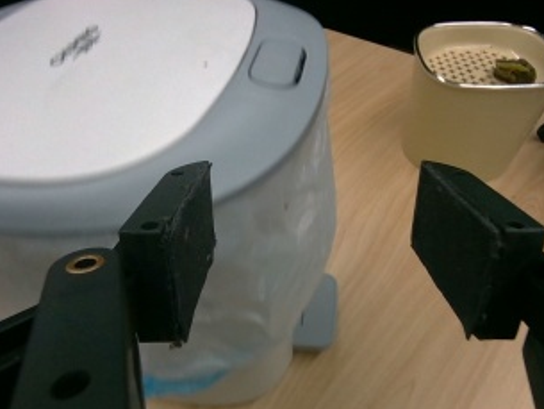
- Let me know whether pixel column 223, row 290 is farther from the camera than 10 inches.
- No.
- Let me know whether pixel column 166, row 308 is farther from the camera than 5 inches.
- No.
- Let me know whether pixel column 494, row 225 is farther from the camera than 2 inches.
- Yes.
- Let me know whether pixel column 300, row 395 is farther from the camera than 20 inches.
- No.
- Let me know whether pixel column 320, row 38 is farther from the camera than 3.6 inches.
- Yes.
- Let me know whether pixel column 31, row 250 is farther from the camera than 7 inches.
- No.
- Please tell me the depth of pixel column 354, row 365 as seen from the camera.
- 12.7 inches.
